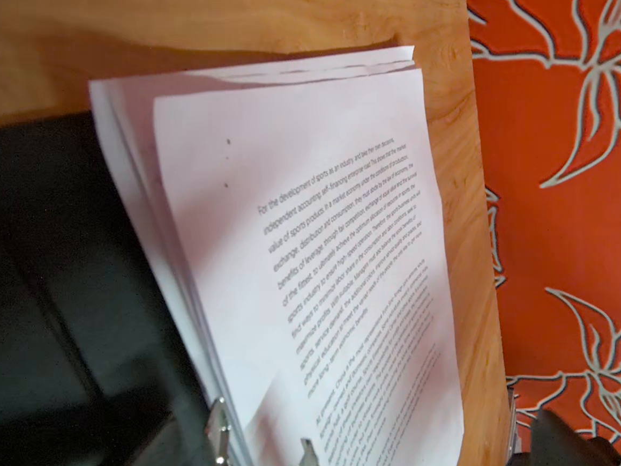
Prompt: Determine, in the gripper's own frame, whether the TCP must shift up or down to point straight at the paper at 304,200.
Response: up

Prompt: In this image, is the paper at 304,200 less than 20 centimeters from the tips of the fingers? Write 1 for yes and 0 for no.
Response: 1

